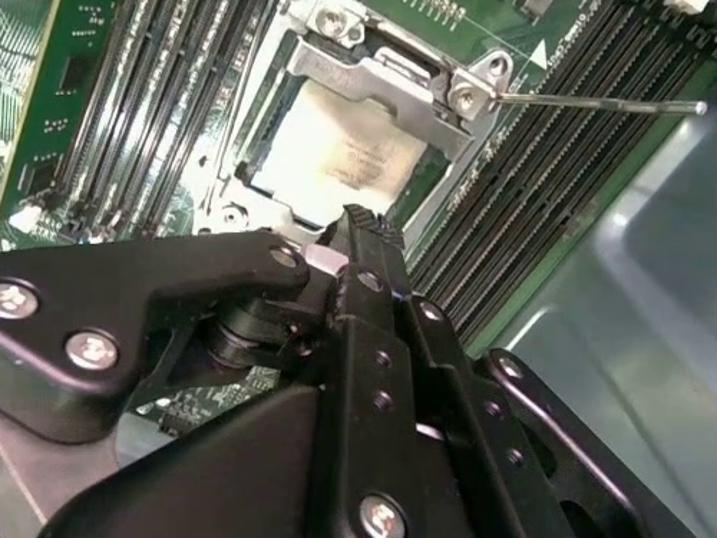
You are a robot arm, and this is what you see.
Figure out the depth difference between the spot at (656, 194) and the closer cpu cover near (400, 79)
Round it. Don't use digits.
Three centimetres.
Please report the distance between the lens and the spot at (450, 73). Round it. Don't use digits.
Seventeen centimetres.
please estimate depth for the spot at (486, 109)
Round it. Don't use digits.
Eighteen centimetres.
